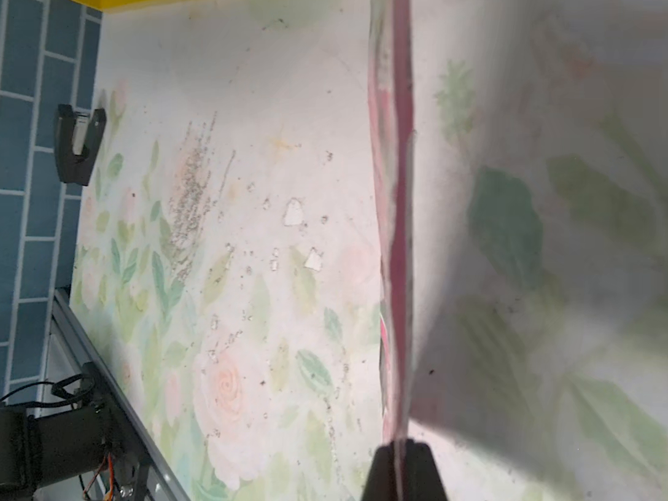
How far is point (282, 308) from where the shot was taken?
28.5 cm

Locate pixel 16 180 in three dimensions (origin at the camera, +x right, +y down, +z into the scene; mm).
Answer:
(-441, -96, 652)

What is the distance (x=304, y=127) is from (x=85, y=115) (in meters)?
0.415

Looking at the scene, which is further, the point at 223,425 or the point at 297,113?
the point at 223,425

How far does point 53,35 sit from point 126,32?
0.184 meters

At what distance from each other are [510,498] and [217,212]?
10.94 inches

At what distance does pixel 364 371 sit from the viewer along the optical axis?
0.231 meters

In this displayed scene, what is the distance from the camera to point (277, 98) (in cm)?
29.0

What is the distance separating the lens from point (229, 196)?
1.111ft

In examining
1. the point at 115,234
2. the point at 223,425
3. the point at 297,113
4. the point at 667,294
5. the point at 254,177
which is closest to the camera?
the point at 667,294

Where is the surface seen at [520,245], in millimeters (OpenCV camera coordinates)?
(78, -2, 163)

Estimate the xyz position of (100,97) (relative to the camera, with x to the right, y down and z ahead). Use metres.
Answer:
(-0.302, -0.190, 0.587)

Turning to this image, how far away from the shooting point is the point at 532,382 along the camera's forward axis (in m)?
0.161

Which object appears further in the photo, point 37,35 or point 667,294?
point 37,35

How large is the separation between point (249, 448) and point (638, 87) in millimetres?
309

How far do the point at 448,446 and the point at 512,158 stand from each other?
0.410 ft

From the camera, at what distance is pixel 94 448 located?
476mm

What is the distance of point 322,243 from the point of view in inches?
10.08

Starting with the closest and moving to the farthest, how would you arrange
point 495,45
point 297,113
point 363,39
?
point 495,45
point 363,39
point 297,113

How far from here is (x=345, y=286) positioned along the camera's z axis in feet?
0.792

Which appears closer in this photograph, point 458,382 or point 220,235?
point 458,382

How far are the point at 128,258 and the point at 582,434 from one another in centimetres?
47.6

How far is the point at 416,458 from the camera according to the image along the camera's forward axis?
8.7 centimetres
